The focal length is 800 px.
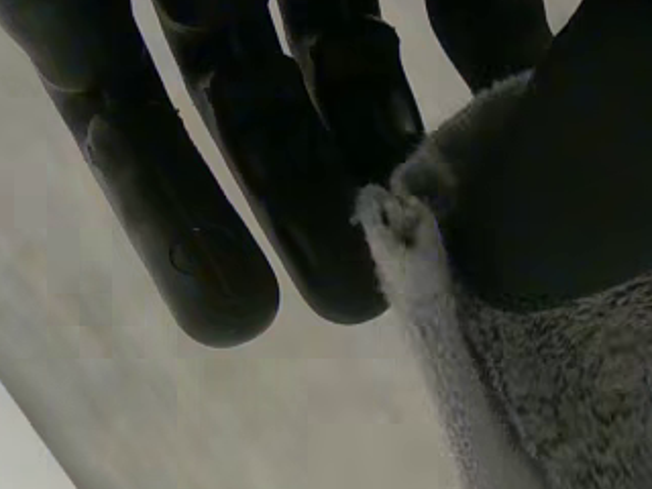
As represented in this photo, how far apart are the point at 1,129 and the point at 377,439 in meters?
0.432

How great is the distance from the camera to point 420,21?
29.35 inches

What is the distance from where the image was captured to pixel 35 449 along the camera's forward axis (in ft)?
2.392

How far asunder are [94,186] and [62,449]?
241mm

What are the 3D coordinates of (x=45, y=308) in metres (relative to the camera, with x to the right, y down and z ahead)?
(-0.248, 0.060, 0.753)

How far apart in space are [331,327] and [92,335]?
214 millimetres

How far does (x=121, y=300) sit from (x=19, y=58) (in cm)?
22.3

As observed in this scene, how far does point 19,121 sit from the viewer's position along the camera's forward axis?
0.749 m

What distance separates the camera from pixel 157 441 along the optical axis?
0.755m

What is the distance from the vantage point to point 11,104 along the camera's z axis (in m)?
0.748

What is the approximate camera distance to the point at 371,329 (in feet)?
2.468

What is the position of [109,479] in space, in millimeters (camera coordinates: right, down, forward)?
(-200, 220, 756)

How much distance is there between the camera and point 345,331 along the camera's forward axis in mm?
752

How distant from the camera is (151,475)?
2.481ft

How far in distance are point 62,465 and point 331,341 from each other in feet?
0.889

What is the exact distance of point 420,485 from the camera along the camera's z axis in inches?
29.72

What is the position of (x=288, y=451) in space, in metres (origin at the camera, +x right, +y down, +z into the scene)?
(-0.035, 0.196, 0.755)
